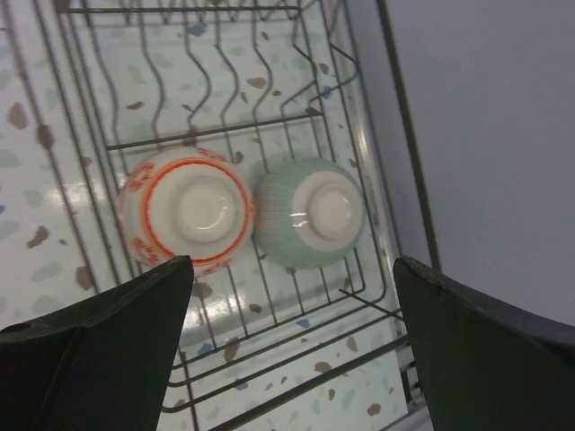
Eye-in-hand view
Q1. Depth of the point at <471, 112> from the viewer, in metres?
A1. 0.331 metres.

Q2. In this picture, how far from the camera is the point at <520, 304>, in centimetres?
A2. About 33.2 centimetres.

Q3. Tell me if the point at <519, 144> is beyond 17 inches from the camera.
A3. no

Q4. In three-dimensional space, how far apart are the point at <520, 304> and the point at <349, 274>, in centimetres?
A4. About 16.8 centimetres, straight-line.

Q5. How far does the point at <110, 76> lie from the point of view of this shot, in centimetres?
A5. Somewhere near 30.4 centimetres.

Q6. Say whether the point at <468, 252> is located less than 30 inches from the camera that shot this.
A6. yes

